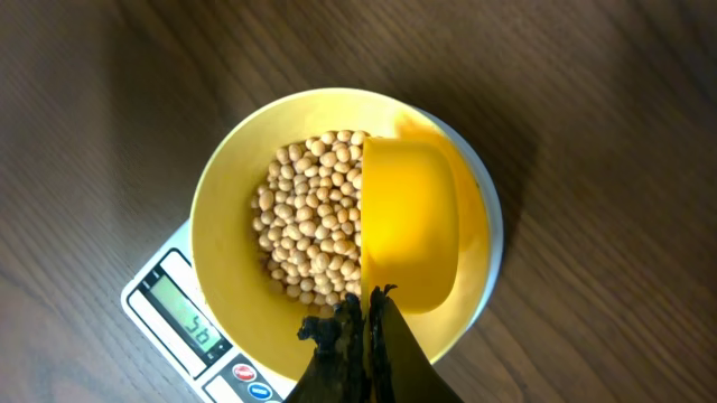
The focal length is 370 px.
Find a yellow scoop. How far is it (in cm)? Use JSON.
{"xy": [409, 207], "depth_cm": 11.5}
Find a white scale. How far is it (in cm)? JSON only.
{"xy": [165, 307], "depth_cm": 22.2}
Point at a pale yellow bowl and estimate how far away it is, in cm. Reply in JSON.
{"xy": [258, 317], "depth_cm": 16.3}
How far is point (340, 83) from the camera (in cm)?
21.8
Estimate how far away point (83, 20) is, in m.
0.232
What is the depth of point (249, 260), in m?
0.172
